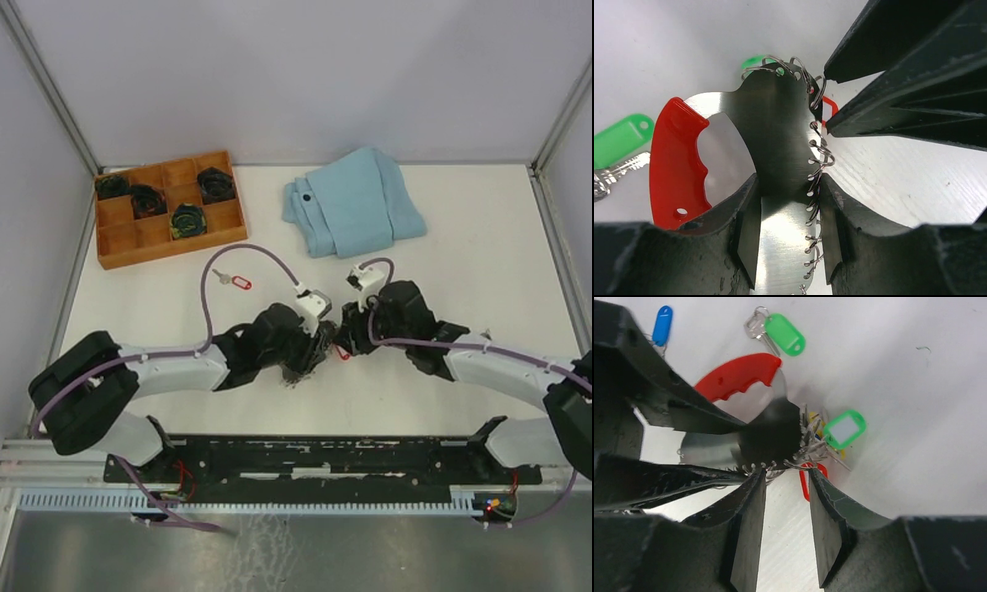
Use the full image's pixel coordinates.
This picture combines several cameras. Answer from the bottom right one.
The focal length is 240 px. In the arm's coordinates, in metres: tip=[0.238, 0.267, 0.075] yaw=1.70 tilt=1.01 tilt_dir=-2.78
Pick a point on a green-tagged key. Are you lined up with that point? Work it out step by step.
Green-tagged key: at (784, 334)
Going straight down, the gripper lands at: (787, 472)
Gap right in the picture: about -0.024 m
Gap up in the picture: about 0.125 m
Picture right, in the arm's axes = (cos(yaw), sin(yaw)) = (cos(1.70), sin(1.70)) = (-0.129, 0.992)
Picture up, in the arm's axes = (-sin(yaw), cos(yaw)) = (-0.992, -0.129)
Move = gap right * picture right + gap up * picture up = -0.024 * (-0.129, 0.992) + 0.125 * (-0.992, -0.129) = (-0.121, -0.040) m
Target = tip + move = (0.238, 0.267) + (-0.121, -0.040) = (0.117, 0.227) m
Distance to move = sqrt((-0.121)^2 + (-0.040)^2) = 0.127 m
Lined up (within 0.02 m)? 0.127 >= 0.02, so no
